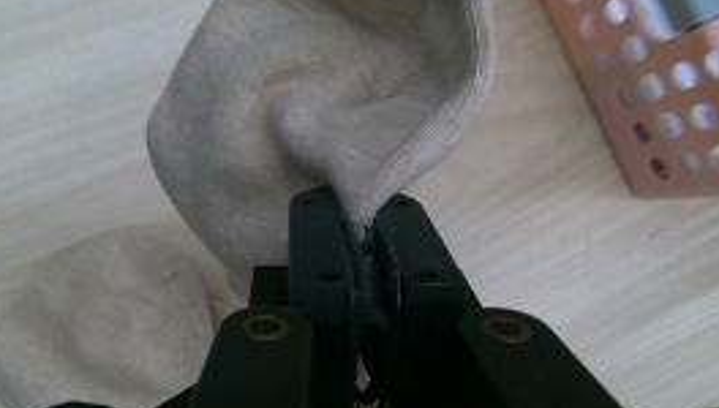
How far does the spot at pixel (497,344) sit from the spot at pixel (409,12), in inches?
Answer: 2.8 inches
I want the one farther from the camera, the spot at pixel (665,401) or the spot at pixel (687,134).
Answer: the spot at pixel (665,401)
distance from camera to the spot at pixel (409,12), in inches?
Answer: 4.7 inches
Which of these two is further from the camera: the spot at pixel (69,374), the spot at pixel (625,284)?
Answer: the spot at pixel (625,284)
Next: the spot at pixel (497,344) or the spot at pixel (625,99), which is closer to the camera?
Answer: the spot at pixel (497,344)
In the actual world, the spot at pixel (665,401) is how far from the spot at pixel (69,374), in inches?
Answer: 9.5 inches
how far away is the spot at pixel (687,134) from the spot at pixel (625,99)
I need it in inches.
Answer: 1.2 inches
